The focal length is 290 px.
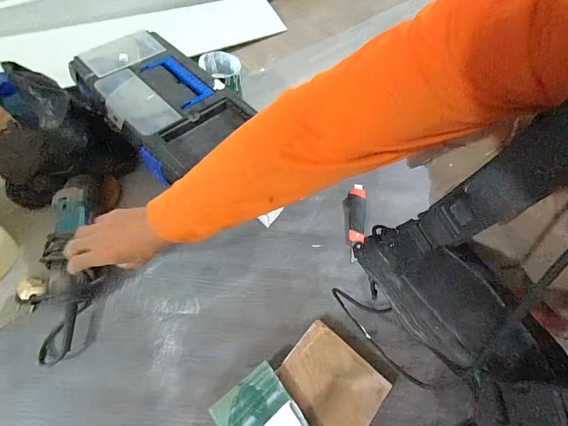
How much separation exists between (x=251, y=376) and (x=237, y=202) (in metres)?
0.28

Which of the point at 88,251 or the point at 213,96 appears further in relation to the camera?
the point at 213,96

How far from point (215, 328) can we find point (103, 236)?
23.4 cm

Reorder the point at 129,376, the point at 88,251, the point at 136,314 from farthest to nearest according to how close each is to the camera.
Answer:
1. the point at 136,314
2. the point at 129,376
3. the point at 88,251

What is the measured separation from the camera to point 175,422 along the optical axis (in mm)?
437

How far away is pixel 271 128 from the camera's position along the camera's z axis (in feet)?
0.94

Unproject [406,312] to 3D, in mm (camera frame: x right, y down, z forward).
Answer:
(132, 107, 311)

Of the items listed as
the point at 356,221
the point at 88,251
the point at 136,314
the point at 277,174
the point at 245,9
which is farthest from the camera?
the point at 245,9

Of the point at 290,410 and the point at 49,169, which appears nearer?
the point at 290,410

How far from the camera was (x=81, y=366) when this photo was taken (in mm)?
459

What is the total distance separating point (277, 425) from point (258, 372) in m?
0.07

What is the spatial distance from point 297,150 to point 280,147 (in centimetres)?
1.8

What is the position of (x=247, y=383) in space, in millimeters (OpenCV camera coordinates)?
(-54, 253, 436)

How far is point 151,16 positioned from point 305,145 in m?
0.80

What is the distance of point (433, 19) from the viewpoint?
0.19 m

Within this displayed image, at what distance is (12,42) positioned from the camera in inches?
26.54

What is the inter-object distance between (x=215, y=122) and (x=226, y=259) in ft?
0.85

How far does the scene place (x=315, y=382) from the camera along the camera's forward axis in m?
0.45

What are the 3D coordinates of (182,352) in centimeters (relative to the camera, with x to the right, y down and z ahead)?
(-16.5, 22.7, 48.2)

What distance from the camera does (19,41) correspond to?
0.68 meters

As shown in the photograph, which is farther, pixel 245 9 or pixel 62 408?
pixel 245 9

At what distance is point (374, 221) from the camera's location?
609mm

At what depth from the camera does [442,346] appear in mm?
280
